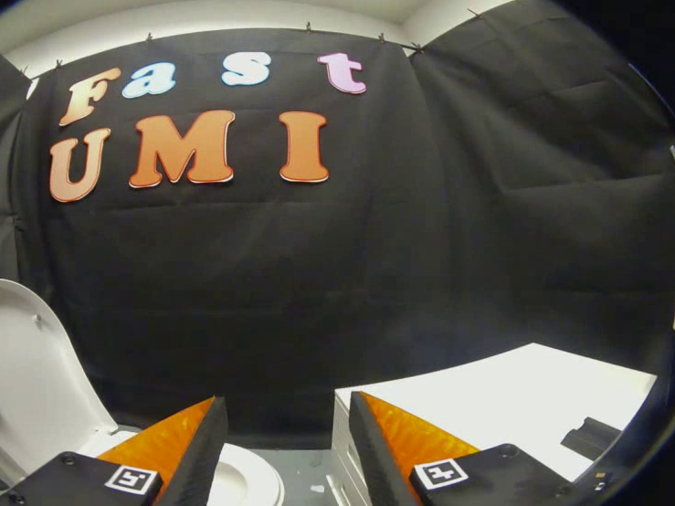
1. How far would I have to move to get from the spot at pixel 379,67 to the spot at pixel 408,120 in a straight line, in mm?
About 393 millimeters.
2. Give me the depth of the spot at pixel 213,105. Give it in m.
About 0.994 meters.
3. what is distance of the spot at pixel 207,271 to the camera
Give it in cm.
About 97.6 centimeters.
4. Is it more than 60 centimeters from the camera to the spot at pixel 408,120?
Yes.
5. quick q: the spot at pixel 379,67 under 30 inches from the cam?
No.
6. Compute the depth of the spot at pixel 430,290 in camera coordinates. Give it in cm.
About 114.8 centimeters.
